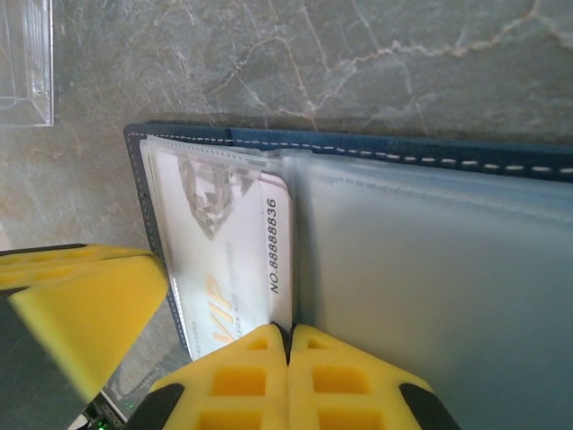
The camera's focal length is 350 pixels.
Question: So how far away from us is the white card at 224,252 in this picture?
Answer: 100 mm.

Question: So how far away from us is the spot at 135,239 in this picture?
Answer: 167 mm.

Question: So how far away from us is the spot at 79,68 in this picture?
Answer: 143 mm.

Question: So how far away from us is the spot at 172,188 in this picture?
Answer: 111 mm.

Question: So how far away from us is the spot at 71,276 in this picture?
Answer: 97 mm.

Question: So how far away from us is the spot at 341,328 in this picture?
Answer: 83 mm.

